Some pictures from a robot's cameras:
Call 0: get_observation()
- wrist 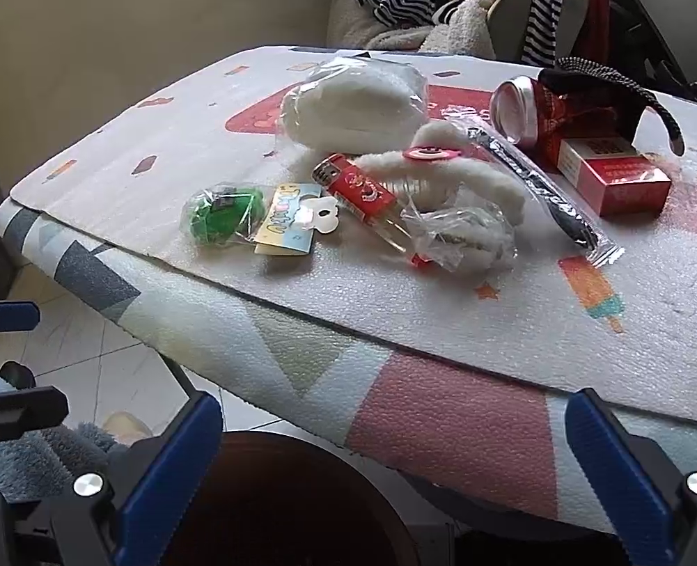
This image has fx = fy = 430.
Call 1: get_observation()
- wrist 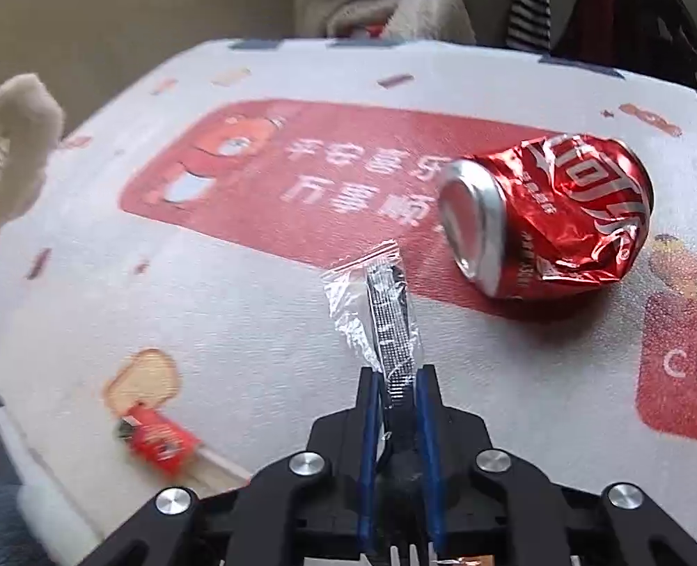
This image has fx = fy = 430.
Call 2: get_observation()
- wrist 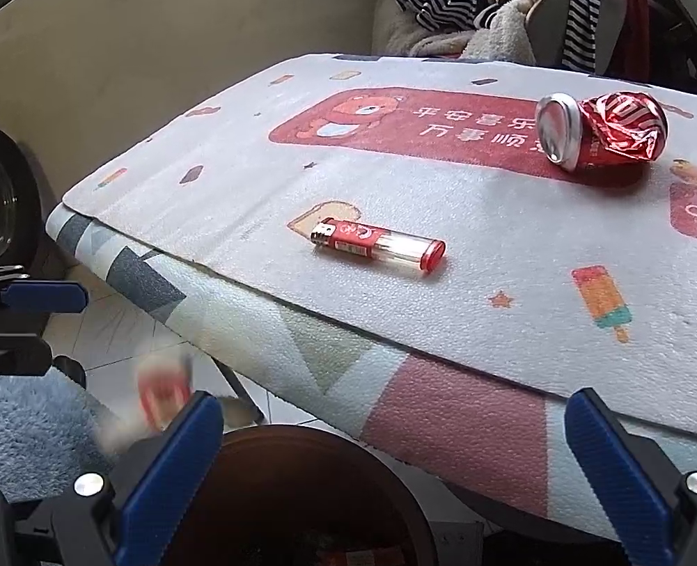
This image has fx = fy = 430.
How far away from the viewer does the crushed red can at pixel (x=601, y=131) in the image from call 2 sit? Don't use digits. twenty-five centimetres
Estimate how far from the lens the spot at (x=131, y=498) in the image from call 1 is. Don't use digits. sixteen centimetres
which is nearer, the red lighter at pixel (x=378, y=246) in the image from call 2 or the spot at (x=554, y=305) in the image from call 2 the spot at (x=554, y=305) in the image from call 2
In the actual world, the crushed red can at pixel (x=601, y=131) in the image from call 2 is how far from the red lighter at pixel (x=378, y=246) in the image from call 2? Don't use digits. eighteen centimetres
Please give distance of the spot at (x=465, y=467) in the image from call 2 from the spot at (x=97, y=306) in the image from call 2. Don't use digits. one hundred thirty centimetres
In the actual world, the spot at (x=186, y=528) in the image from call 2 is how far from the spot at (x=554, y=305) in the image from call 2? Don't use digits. thirty-eight centimetres
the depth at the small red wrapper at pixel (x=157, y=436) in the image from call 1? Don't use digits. seventeen centimetres
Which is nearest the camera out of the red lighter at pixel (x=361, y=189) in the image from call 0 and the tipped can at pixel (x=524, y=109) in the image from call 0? the red lighter
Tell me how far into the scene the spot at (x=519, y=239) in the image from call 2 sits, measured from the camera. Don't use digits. twenty-four centimetres
